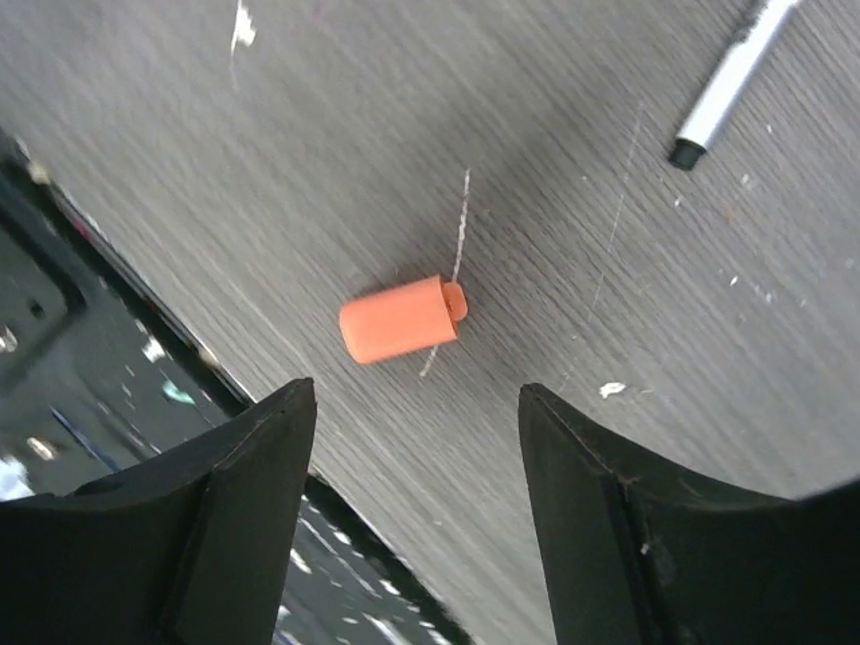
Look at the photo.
(1) If the photo were cut vertically halfway between the orange cap seen at (401, 321) and the black strip, would the orange cap seen at (401, 321) be on the right or left piece?
[A] left
[B] right
Solution: B
(2) Is the black strip more or less of a hazard to an arm working on the left side of the view than to one on the right?
[A] less
[B] more
Solution: B
